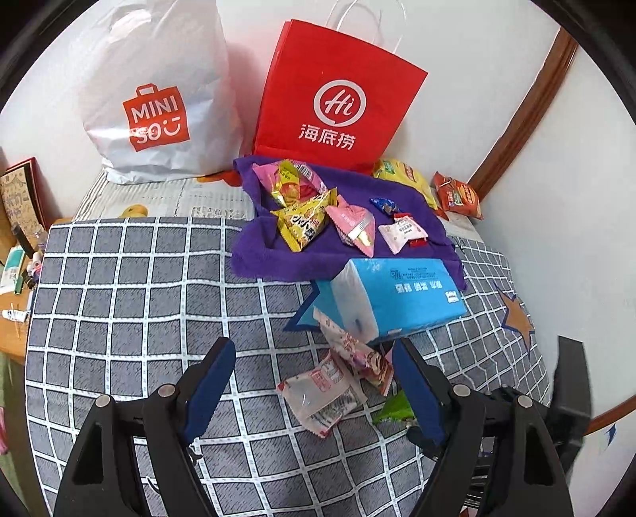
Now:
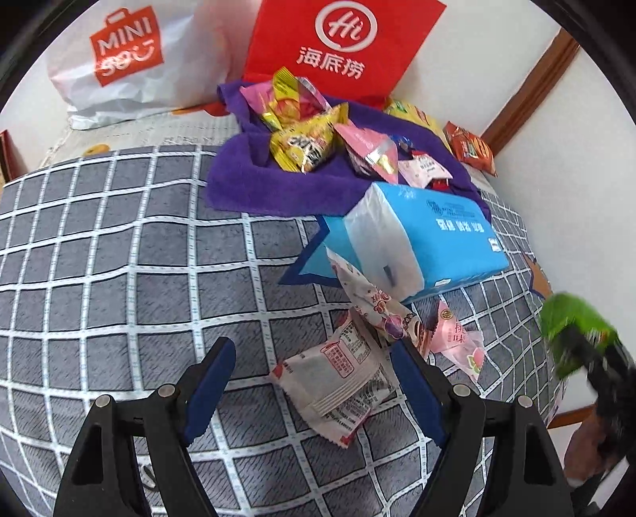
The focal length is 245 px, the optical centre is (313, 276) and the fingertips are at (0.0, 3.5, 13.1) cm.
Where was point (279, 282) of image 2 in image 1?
[283, 329]
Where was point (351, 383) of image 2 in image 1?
[328, 396]
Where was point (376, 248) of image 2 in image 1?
[350, 306]
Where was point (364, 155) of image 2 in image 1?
[347, 232]
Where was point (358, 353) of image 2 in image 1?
[333, 377]
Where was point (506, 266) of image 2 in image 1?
[464, 312]
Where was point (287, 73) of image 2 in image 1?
[289, 163]
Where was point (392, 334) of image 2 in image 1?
[358, 365]
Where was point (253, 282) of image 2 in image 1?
[266, 329]
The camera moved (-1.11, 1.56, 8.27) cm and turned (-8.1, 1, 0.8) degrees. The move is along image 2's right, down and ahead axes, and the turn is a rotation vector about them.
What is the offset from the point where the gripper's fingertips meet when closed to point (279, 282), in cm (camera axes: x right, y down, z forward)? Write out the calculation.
In image 1: (283, 329)
Lens distortion: too large to triangulate
Depth by eye ≈ 16.5 cm
Right of the camera = (x - centre x) × depth / focal length = (279 - 313) × 16.5 / 245 = -2.3 cm
Down from the camera = (y - centre y) × depth / focal length = (282 - 276) × 16.5 / 245 = 0.4 cm
From the fingertips = (right, down, depth) - fingertips = (-2.3, 0.4, 16.5) - (0.0, 3.5, 13.1) = (-2.3, -3.1, 3.4) cm
If I closed now, would that point be between the fingertips? no
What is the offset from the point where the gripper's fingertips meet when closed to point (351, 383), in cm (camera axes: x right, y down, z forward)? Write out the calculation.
In image 1: (328, 396)
Lens distortion: too large to triangulate
Depth by eye ≈ 13.1 cm
Right of the camera ≈ 2.2 cm
Down from the camera ≈ 6.2 cm
From the fingertips = (right, down, depth) - fingertips = (2.2, 6.2, 13.1) - (0.0, 3.5, 13.1) = (2.2, 2.7, 0.0) cm
If I closed now, would that point be between the fingertips? no
